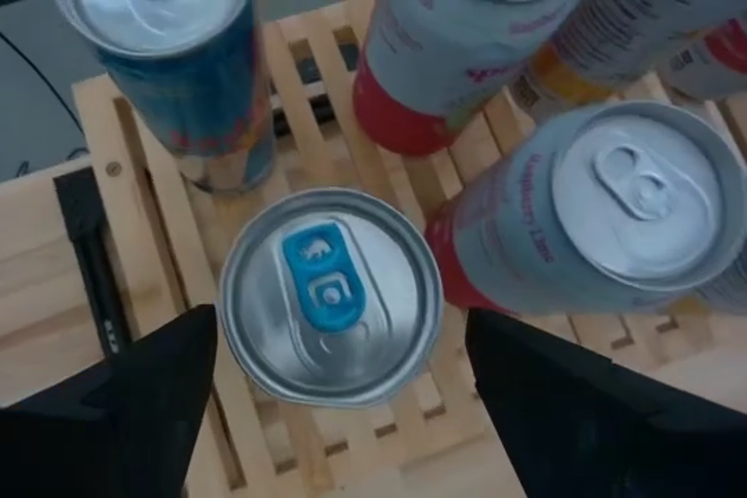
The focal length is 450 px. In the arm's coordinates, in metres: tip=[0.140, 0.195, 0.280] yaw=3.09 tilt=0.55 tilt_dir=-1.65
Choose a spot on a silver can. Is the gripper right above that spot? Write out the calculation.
Silver can: at (601, 222)
Where the gripper would land: (351, 331)
Gap right in the picture ≈ 0.073 m
Gap up in the picture ≈ 0.030 m
Picture right, in the arm's axes = (cos(yaw), sin(yaw)) = (cos(3.09), sin(3.09)) = (-0.999, 0.052)
Picture up, in the arm's axes = (-sin(yaw), cos(yaw)) = (-0.052, -0.999)
Move = gap right × picture right + gap up × picture up = 0.073 × (-0.999, 0.052) + 0.030 × (-0.052, -0.999) = (-0.074, -0.026) m
Goal = tip + move = (0.140, 0.195) + (-0.074, -0.026) = (0.066, 0.169) m
Distance to move = √((-0.074)² + (-0.026)²) = 0.078 m
Lined up (within 0.02 m)? 0.078 ≥ 0.02, so no
